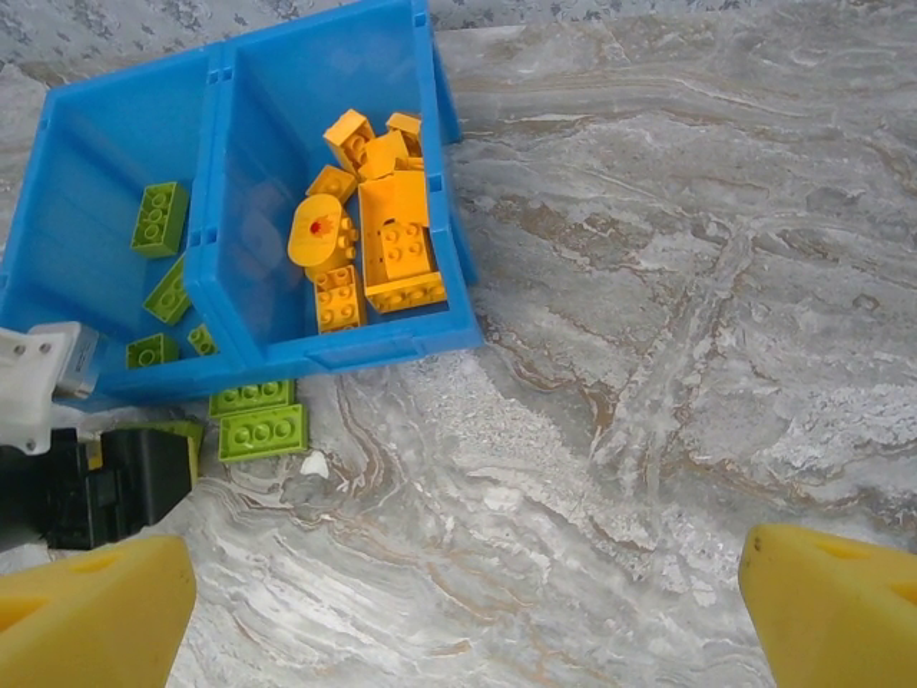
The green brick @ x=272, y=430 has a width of 35 mm.
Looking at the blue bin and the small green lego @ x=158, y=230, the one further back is the small green lego.
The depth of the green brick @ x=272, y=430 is 397 mm.
